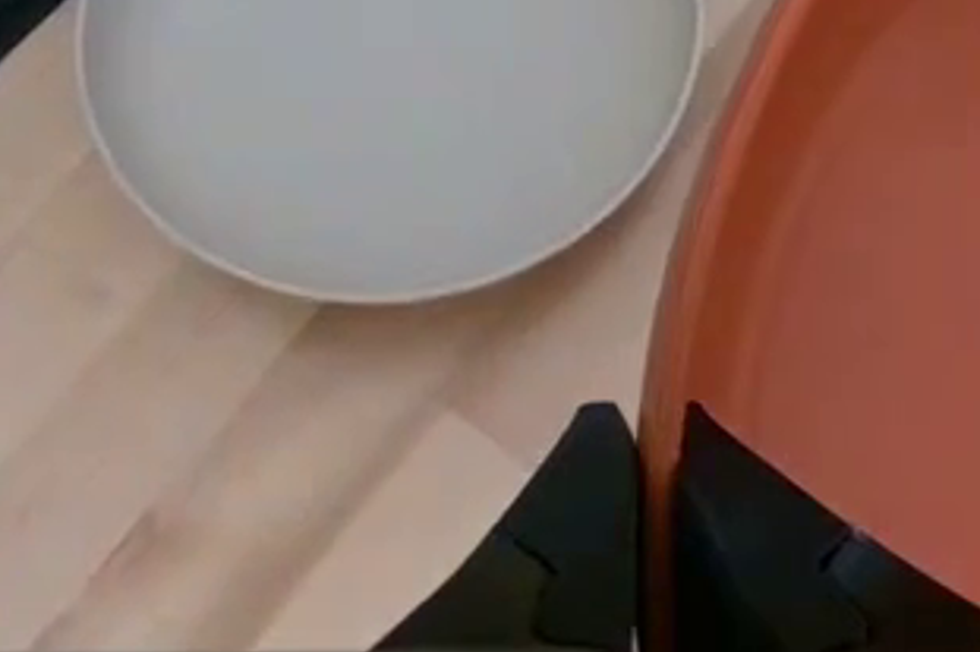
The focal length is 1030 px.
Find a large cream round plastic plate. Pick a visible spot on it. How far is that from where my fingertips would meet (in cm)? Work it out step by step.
Where the fingertips would meet: pixel (657, 444), depth ≈ 10.9 cm
Large cream round plastic plate: pixel (392, 14), depth ≈ 34.7 cm
Forward = object depth - fingertip depth = 34.7 - 10.9 = 23.8 cm
Right of the fingertips ≈ -6.7 cm
Down from the fingertips ≈ -10.5 cm
Straight-line distance = √(forward² + right² + down²) = √(23.8² + (-6.7)² + (-10.5)²) = 26.9 cm
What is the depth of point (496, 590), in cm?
6.5
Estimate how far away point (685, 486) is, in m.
0.09
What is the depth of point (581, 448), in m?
0.09
